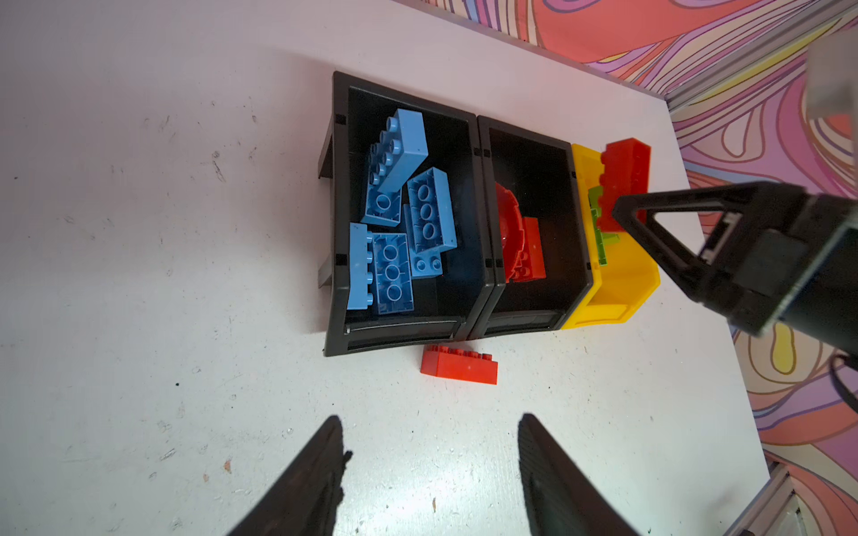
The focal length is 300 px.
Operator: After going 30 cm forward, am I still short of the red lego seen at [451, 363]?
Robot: No.
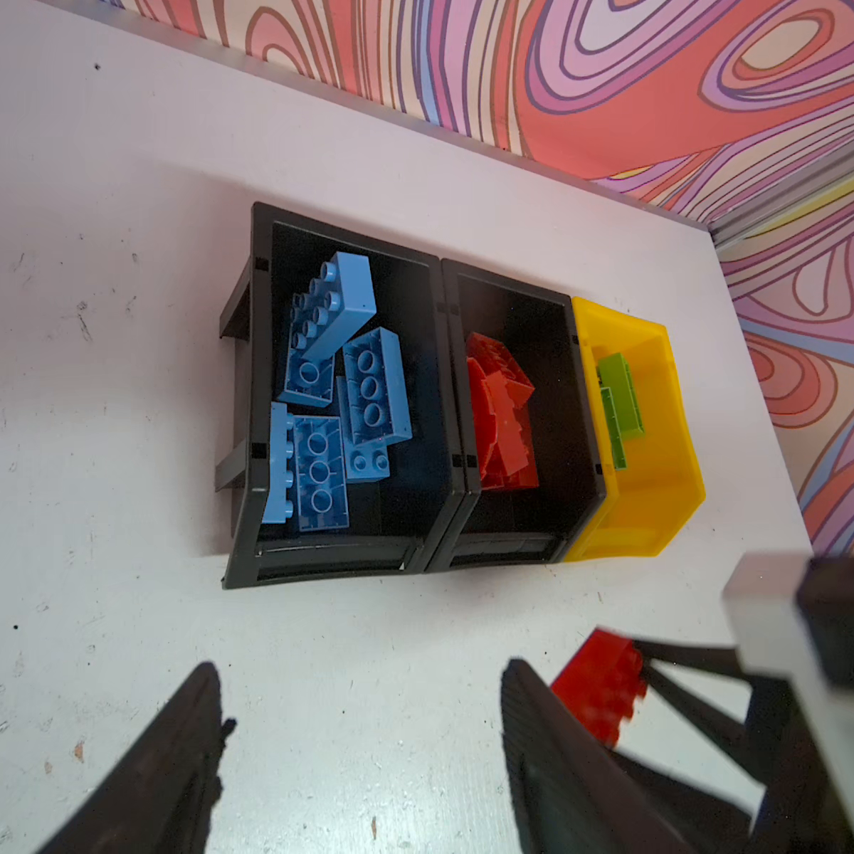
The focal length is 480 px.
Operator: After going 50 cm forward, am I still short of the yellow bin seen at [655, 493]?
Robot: No.
